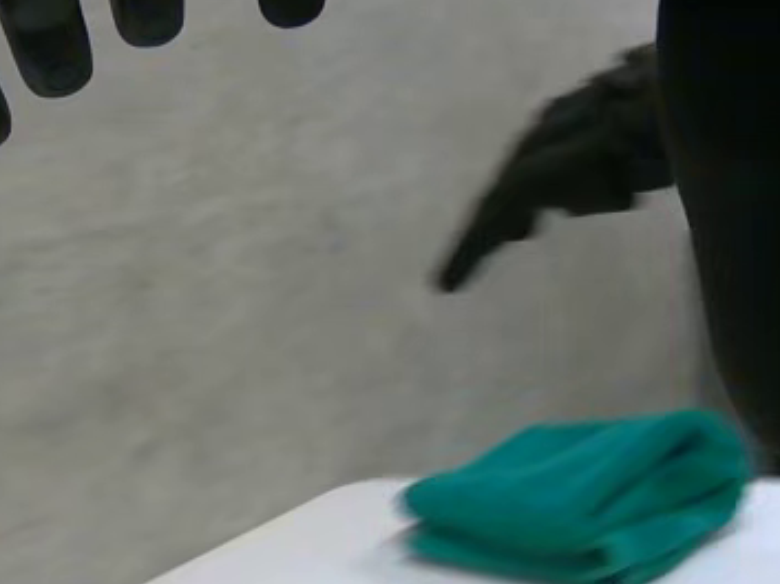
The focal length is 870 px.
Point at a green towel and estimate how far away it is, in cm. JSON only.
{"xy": [593, 503], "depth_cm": 50.2}
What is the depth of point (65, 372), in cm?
71.5
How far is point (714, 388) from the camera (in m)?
1.600
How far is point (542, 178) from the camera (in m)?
0.270
